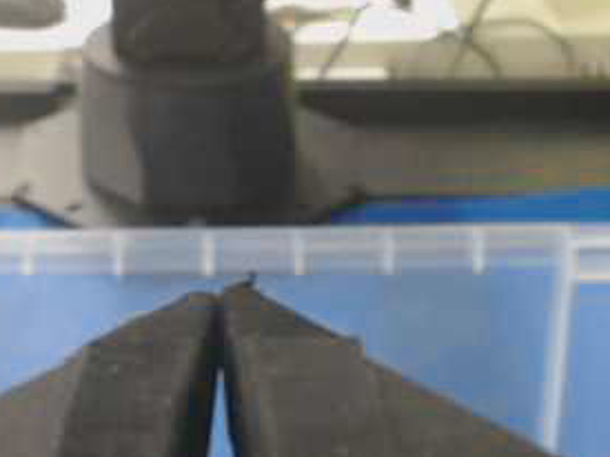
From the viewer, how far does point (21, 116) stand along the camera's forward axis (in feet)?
3.050

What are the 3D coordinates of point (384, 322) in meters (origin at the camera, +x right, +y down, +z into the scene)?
(0.028, 0.033, 0.512)

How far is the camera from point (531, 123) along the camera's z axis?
3.123 ft

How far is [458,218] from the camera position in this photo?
2.709ft

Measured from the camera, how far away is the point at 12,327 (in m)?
0.492

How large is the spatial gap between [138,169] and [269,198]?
73mm

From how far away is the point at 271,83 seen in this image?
0.730 metres

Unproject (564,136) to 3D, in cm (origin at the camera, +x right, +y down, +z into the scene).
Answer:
(16.4, -5.8, 93.6)

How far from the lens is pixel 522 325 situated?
0.515 metres

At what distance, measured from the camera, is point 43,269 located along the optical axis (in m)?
0.485

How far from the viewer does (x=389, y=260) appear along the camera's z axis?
501mm

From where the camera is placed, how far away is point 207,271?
1.622 ft

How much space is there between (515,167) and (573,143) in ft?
0.181

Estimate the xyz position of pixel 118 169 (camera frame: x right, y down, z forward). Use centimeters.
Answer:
(-9.6, -3.1, 74.4)

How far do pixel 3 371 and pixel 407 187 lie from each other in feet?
1.329
